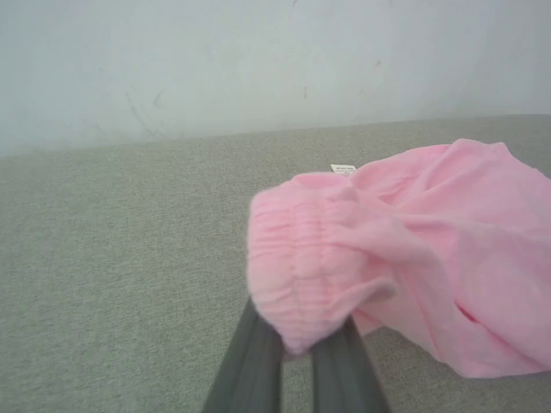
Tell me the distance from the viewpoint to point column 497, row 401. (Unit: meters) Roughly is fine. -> 0.16 m.
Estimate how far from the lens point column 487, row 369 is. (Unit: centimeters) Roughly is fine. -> 17 cm.
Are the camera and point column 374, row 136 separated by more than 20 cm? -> Yes.
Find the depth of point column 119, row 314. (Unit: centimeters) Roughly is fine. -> 19 cm.
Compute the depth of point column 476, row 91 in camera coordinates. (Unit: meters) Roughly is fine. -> 0.57 m.
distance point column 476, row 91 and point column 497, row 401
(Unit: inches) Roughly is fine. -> 25 in.
